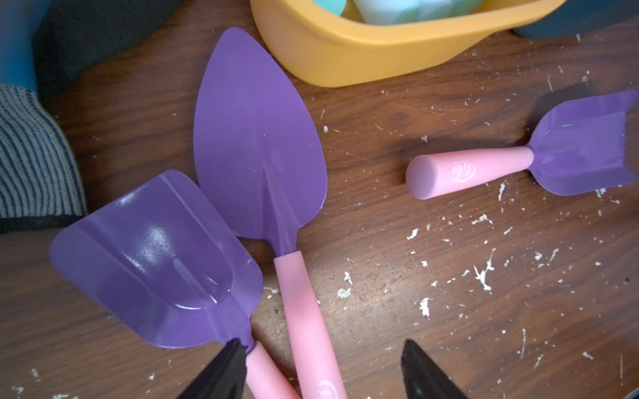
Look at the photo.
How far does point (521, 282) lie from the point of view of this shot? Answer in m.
Approx. 0.199 m.
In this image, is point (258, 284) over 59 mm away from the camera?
Yes.
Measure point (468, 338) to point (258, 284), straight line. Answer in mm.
Approx. 183 mm.
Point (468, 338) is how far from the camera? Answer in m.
Approx. 0.190 m.
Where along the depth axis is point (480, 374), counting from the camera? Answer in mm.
Approx. 197 mm.
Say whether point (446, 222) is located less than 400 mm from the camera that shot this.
Yes.
